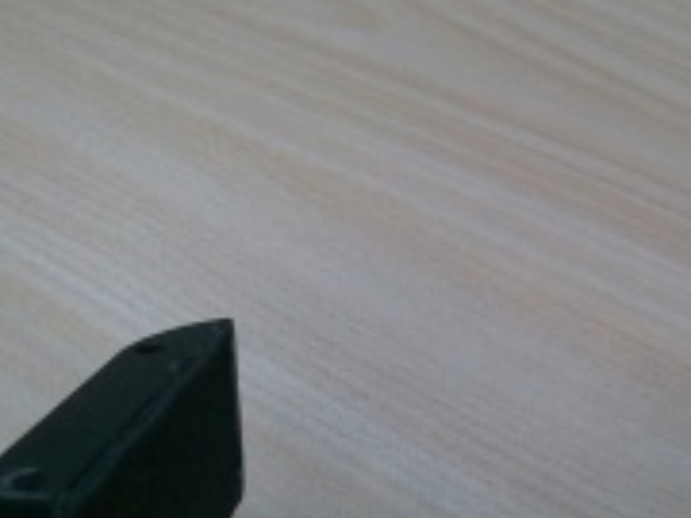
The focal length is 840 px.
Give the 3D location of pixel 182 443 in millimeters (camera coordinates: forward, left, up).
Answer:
(83, 15, -18)

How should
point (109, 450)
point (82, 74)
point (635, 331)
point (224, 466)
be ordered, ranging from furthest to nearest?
1. point (82, 74)
2. point (635, 331)
3. point (224, 466)
4. point (109, 450)

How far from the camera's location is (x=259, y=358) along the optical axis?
153 mm

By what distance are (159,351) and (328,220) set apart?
8.5cm

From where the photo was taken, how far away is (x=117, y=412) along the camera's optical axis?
78 millimetres

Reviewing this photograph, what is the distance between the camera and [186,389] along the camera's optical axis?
3.30 inches

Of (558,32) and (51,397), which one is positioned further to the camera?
(558,32)

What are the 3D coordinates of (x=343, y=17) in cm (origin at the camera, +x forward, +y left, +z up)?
(21.6, 0.0, 6.1)

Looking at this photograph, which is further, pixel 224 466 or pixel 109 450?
pixel 224 466

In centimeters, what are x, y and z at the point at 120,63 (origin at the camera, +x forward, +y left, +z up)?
(20.4, 5.0, 4.5)

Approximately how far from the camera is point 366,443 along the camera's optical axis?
0.142 metres

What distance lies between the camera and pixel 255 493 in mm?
137

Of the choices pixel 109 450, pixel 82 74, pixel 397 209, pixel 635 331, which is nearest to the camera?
pixel 109 450

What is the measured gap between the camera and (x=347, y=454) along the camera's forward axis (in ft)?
0.461

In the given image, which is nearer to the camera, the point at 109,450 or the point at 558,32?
the point at 109,450

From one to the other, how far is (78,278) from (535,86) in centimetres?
11.1

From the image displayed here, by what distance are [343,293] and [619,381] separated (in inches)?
2.15

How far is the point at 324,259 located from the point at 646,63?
10.2cm

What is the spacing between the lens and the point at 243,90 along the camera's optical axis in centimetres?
19.8

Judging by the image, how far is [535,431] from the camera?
0.466ft

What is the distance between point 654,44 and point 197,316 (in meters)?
0.136

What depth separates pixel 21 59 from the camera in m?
0.205
